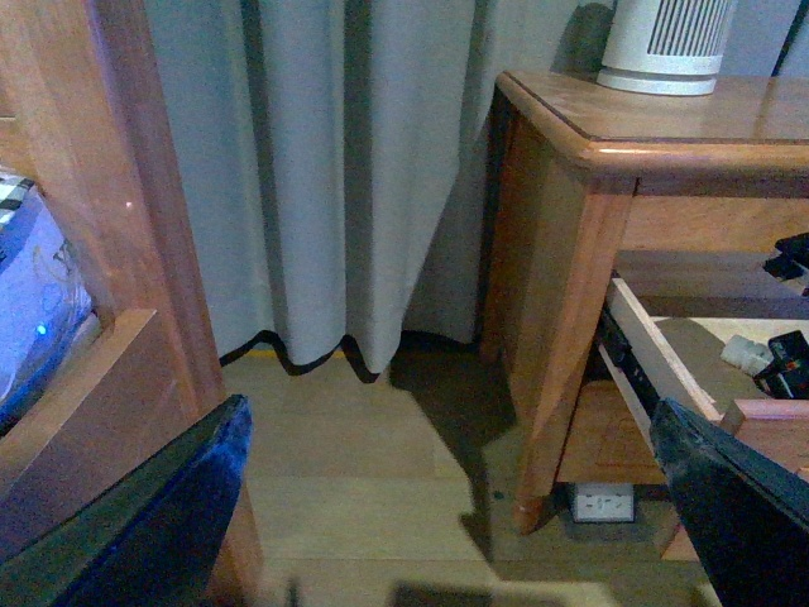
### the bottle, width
approximately 1.0 inches

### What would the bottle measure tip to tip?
approximately 1.4 inches

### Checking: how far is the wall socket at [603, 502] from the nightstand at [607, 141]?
approximately 18.8 inches

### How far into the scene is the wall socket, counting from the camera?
approximately 25.6 inches

